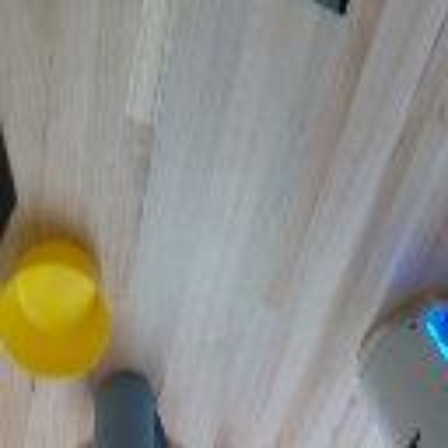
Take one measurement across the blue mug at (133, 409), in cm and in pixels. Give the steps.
Real size ≈ 7.1 cm
Edge pixels: (96, 409), (155, 409)
Size in the image = 155 − 96 = 59 px
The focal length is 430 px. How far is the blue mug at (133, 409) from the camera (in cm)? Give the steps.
Distance from the camera = focal length × real size ÷ size in the image = 430 × 7.1 ÷ 59 = 51.7 cm
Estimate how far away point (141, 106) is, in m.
0.412
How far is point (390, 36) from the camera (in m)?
0.446
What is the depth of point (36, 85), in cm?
38.4
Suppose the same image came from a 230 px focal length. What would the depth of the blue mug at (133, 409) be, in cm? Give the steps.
Distance from the camera = focal length × real size ÷ size in the image = 230 × 7.1 ÷ 59 = 27.7 cm
